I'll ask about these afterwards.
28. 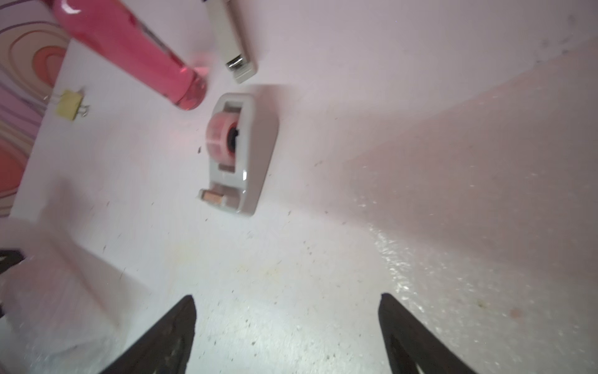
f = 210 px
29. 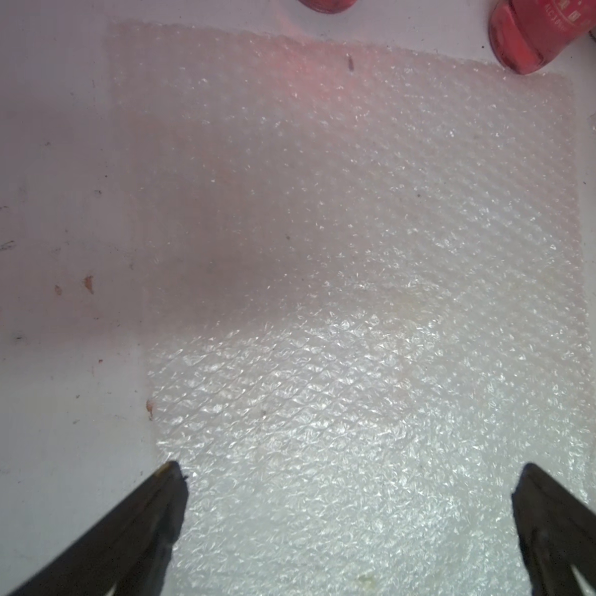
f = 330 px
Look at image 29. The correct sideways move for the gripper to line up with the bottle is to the right.
